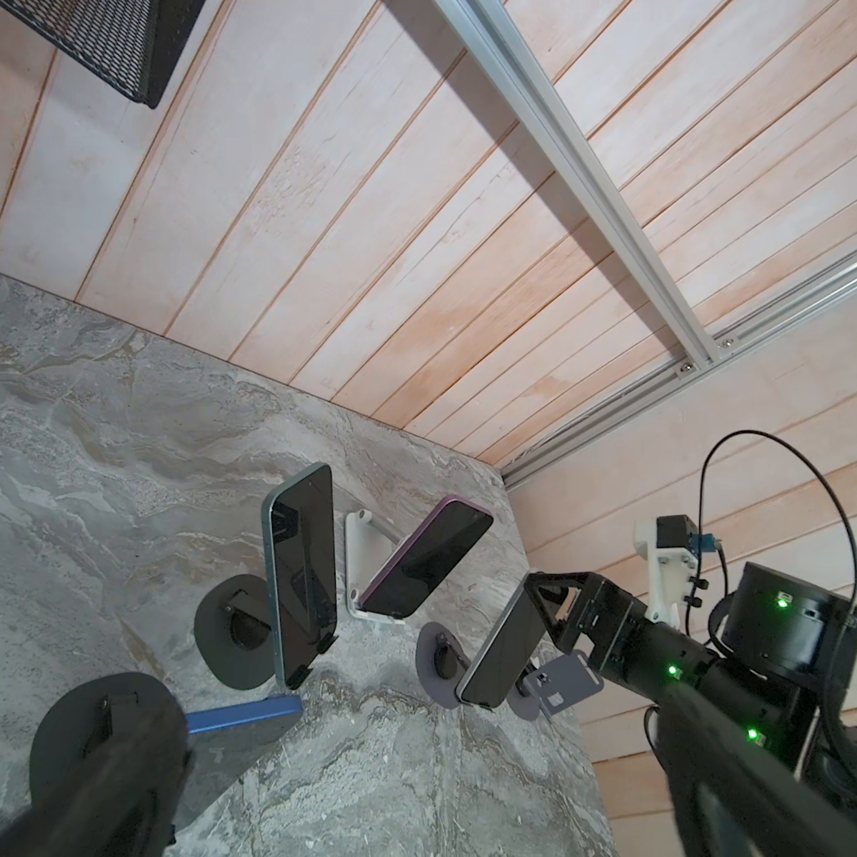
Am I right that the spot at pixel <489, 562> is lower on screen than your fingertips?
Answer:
Nope.
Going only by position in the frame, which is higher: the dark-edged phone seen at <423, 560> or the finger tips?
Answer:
The dark-edged phone seen at <423, 560> is higher in the frame.
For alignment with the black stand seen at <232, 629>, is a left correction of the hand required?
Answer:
yep
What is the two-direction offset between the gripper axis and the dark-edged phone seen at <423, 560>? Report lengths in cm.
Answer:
The sideways and vertical offset from the gripper's axis to the dark-edged phone seen at <423, 560> is 0.6 cm to the right and 21.9 cm down.
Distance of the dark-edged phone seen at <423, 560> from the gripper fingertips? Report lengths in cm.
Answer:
Close to 38.0 cm.
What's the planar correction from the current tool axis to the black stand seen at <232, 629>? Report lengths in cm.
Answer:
To line the gripper up with the black stand seen at <232, 629> in its own frame, it should move 14.8 cm to the left and 21.2 cm down.
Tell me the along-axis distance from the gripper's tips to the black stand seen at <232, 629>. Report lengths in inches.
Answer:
The black stand seen at <232, 629> is 8.8 in ahead.
